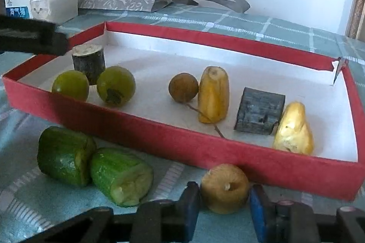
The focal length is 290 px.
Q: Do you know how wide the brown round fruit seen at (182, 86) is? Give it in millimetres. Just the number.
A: 28
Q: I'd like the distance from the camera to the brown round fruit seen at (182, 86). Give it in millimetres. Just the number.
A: 252
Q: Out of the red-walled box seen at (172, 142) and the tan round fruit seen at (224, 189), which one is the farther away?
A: red-walled box
